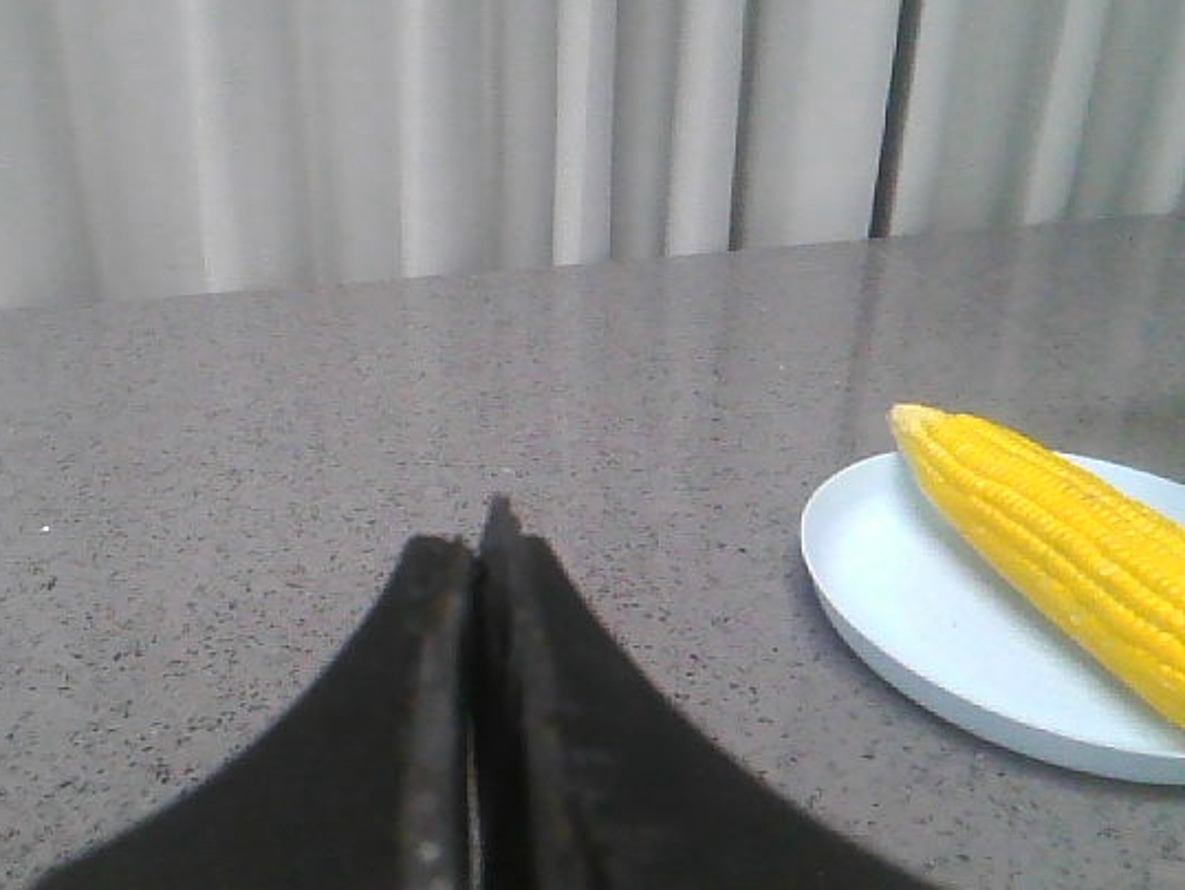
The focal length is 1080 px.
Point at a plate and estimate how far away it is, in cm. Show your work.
Pixel: (908, 593)
Endpoints: (816, 494), (1107, 777)
Apparent span = √((1107 − 816)² + (777 − 494)²) = 406 px
Actual span ≈ 14.1 cm
Depth = focal length × actual span ÷ apparent span = 1080 × 14.1 ÷ 406 = 37.5 cm
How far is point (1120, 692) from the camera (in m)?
0.35
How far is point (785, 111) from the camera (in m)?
0.79
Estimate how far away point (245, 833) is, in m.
0.07
